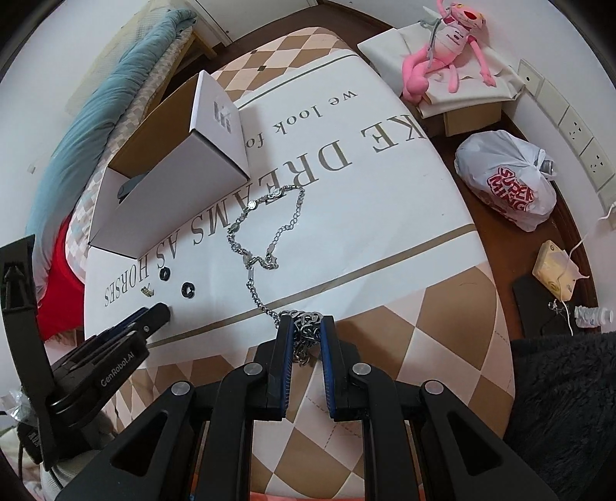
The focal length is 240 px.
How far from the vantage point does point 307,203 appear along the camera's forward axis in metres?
0.164

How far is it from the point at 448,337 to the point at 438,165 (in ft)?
0.363

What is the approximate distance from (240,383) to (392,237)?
0.378 feet

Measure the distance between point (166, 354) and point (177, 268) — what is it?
3.34 inches

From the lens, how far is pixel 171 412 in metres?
0.050

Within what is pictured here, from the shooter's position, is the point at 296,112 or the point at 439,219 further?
the point at 296,112

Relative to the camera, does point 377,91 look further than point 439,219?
Yes

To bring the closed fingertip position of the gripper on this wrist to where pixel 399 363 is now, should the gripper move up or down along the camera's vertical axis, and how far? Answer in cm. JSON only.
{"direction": "down", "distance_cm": 2.1}

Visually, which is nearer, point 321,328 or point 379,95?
point 321,328

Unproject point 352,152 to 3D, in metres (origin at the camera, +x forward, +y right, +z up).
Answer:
(0.160, 0.034, 0.081)

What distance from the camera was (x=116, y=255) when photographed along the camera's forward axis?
0.268m

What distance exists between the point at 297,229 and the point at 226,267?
65 mm

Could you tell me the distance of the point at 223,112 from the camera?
0.176 metres

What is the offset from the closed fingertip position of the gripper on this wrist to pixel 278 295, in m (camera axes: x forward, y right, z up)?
(0.027, -0.019, 0.015)

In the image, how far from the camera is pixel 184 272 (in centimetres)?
19.6

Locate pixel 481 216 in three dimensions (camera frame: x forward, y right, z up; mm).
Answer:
(491, 462, 120)

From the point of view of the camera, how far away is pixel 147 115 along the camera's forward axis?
23.85 inches

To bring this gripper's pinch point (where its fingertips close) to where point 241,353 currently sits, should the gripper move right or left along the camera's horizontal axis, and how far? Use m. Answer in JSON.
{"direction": "left", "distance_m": 0.047}

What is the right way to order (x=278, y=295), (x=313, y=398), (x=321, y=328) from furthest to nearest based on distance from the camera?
(x=278, y=295) > (x=313, y=398) > (x=321, y=328)

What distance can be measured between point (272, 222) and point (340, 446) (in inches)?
6.42

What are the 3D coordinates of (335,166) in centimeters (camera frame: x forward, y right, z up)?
(16.2, 2.1, 7.0)

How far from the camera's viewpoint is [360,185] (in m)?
0.152

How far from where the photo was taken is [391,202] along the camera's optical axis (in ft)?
0.465

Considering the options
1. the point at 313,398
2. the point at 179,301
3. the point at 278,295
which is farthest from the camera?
the point at 179,301

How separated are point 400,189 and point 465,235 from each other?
0.052m

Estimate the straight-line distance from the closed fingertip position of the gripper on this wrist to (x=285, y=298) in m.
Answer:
0.031

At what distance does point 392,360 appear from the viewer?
121 mm
